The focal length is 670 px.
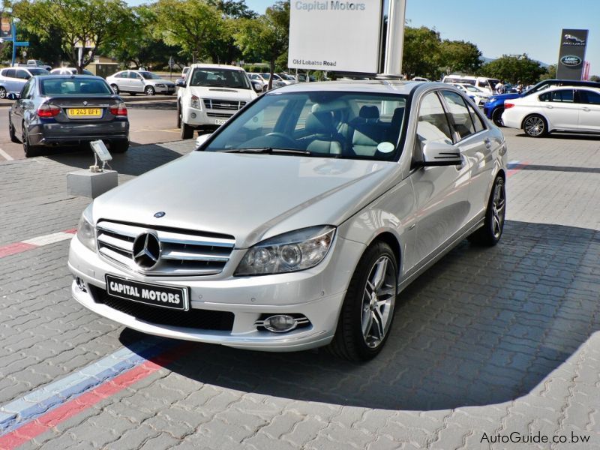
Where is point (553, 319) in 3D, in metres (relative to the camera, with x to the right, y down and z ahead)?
(1.79, 0.67, 4.72)

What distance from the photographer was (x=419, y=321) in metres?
4.60

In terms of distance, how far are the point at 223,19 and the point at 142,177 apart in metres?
42.7

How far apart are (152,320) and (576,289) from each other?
3.54 m

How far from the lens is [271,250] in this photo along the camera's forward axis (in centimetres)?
336

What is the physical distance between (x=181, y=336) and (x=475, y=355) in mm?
1791

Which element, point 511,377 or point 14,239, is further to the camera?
point 14,239

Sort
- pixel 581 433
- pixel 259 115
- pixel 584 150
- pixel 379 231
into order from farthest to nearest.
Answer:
pixel 584 150
pixel 259 115
pixel 379 231
pixel 581 433

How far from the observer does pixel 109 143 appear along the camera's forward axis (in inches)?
531

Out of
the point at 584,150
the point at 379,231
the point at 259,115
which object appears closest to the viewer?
the point at 379,231

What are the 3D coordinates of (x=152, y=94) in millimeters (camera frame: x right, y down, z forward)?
(-9051, -7991, 41062)

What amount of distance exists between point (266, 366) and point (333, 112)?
6.36 ft

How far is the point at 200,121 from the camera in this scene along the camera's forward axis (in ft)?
51.4

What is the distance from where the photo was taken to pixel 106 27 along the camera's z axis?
3219cm

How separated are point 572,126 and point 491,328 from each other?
55.4 feet

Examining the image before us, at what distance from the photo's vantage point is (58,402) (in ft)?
11.3

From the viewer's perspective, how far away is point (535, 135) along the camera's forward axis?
20.2 meters

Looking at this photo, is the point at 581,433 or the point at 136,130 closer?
the point at 581,433

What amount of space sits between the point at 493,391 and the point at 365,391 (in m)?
0.69

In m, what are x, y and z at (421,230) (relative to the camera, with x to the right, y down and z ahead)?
(0.80, 0.04, 4.43)

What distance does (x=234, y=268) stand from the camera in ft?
11.0

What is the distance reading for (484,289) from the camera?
17.5 ft

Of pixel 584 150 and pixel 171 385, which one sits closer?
pixel 171 385
